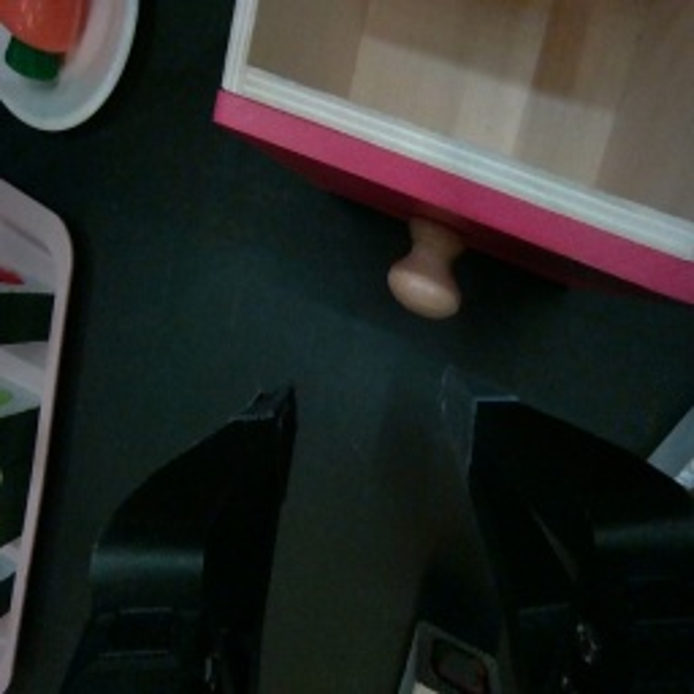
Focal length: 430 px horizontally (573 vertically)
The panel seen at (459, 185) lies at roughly 95 millimetres from the camera.
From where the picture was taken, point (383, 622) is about 196 millimetres away.
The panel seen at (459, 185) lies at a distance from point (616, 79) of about 112 millimetres.
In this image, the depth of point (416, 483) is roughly 189 millimetres.
